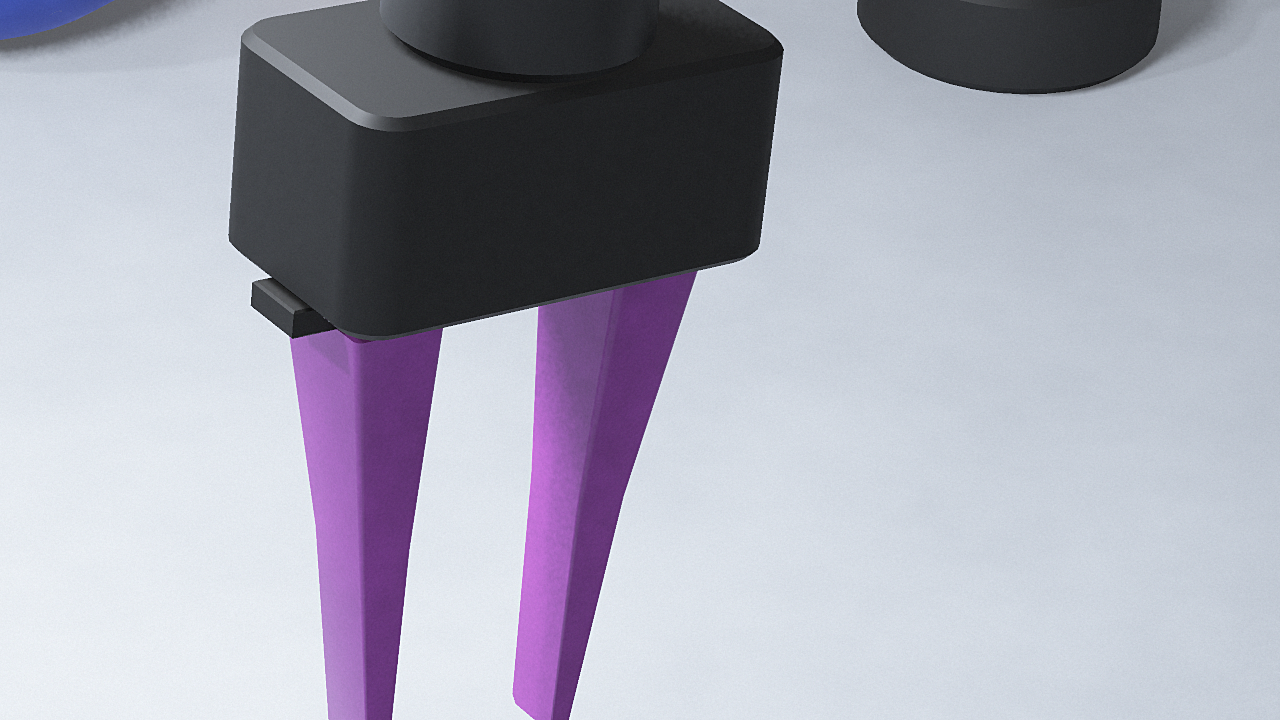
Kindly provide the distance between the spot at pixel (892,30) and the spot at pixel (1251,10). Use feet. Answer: 0.4
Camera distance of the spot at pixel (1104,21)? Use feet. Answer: 4.5
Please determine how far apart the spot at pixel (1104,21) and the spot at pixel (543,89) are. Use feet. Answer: 1.8
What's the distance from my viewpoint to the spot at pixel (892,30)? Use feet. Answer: 4.6
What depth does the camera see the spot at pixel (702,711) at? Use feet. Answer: 3.6
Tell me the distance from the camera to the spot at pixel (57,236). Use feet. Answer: 4.2
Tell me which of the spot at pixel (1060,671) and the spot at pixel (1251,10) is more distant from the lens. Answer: spot at pixel (1251,10)
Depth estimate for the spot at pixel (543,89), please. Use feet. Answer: 2.8
